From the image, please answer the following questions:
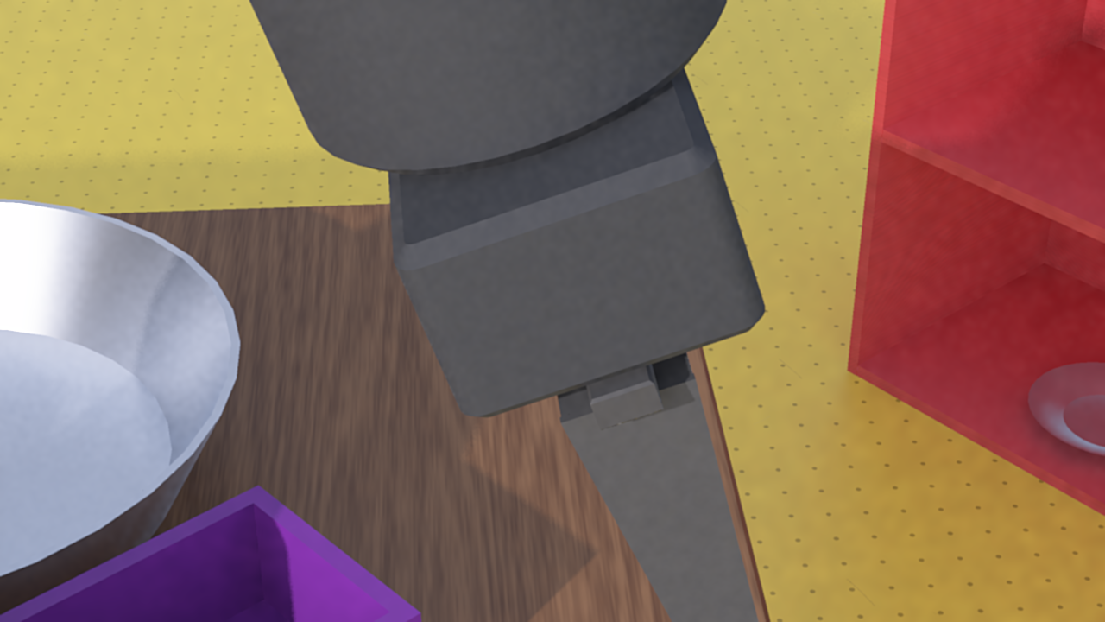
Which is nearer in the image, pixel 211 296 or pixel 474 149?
pixel 474 149

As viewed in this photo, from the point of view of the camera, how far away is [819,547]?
1598mm

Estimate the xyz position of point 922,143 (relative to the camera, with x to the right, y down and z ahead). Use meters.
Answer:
(0.329, -0.148, 1.650)

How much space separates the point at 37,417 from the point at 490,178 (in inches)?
16.72

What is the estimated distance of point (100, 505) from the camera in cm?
61.2

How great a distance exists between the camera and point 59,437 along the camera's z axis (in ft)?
2.114

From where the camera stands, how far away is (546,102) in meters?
0.264

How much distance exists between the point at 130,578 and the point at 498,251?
1.003 feet

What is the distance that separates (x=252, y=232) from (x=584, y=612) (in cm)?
27.0

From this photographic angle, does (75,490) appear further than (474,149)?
Yes

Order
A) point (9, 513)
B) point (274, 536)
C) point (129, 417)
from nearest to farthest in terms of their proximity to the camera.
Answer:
point (274, 536) → point (9, 513) → point (129, 417)

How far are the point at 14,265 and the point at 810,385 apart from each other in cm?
119.5

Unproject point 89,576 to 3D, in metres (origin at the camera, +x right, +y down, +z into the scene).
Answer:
(-0.131, 0.075, 0.526)

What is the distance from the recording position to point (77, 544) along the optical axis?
1.757ft

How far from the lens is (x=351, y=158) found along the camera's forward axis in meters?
0.280

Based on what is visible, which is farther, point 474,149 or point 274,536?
point 274,536

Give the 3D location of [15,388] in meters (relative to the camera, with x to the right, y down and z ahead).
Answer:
(-0.193, 0.028, 0.669)

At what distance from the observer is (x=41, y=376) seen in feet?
2.218

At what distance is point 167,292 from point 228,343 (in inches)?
2.33

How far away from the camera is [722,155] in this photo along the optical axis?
2.207 m

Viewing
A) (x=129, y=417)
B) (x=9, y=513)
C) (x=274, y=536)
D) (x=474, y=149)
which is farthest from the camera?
(x=129, y=417)

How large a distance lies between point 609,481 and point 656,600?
293 millimetres

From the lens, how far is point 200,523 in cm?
54.6
